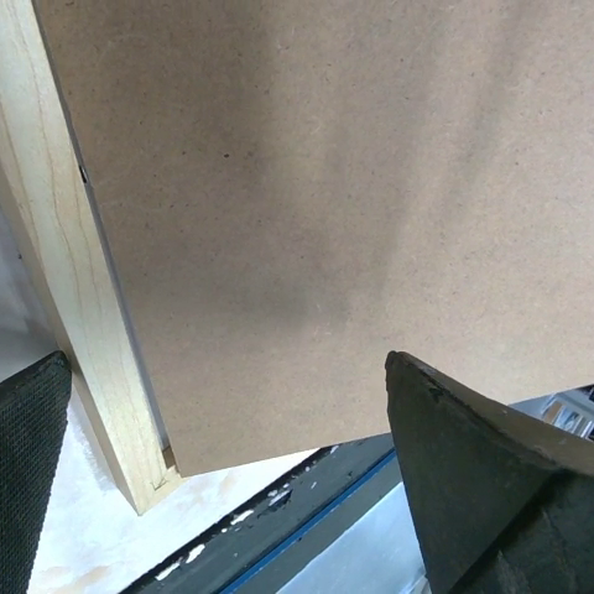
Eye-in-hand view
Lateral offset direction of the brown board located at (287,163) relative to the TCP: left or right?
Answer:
right
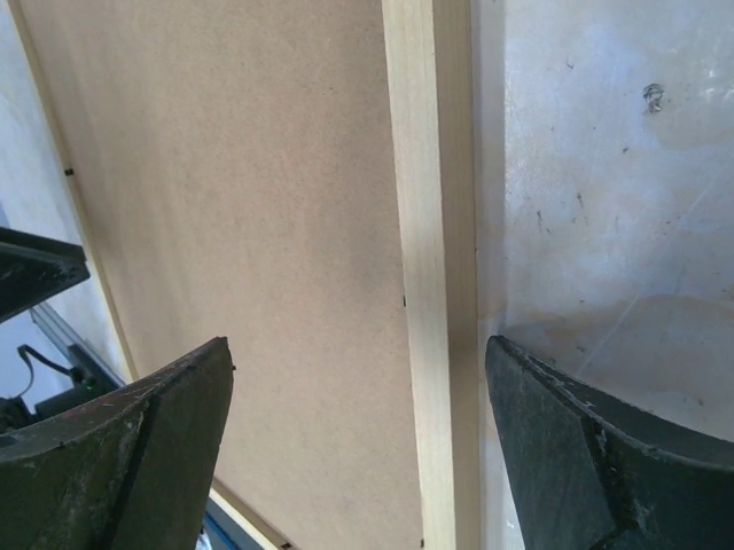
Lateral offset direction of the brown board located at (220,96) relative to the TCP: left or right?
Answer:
left
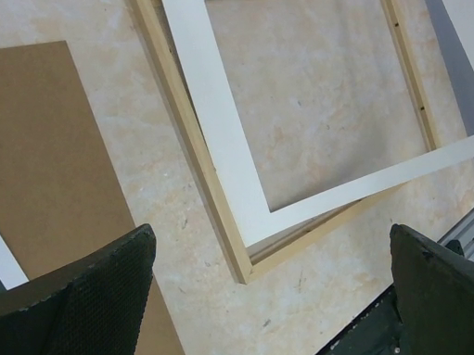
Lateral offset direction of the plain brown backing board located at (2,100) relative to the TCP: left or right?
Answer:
left
